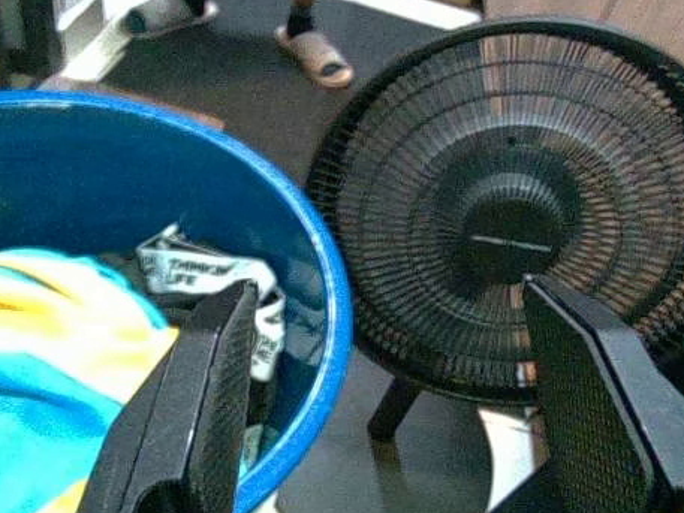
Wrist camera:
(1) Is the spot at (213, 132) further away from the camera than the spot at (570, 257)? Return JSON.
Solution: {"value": false}
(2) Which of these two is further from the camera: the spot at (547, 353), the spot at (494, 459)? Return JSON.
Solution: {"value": "spot at (494, 459)"}
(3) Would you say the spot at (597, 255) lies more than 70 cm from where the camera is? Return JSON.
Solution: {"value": false}
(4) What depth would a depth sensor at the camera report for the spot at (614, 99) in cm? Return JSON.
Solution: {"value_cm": 43.2}
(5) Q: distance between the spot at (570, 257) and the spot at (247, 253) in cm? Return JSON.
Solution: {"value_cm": 25.3}
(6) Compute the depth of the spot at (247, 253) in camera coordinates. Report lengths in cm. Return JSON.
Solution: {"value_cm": 43.5}
